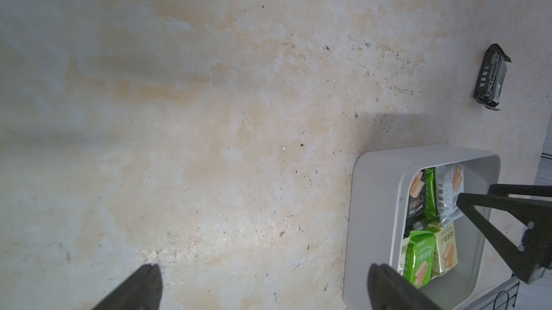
Sweeping a ruler's edge top-to-bottom across the picture, which object does it meet first, the white packet @ (450,174) or the black packet @ (494,61)?
a. the white packet b. the black packet
Answer: b.
Suppose the image is mirrored across its horizontal midline. Is the white packet @ (450,174) then right or left of centre?
a. right b. left
Answer: a.
To shove the black packet @ (494,61) toward the middle of the image, which side of it do you press on, left or right?
a. left b. right
Answer: b.
Would swinging the camera right bring the white packet @ (450,174) closer to the middle of the image?
a. no b. yes
Answer: b.
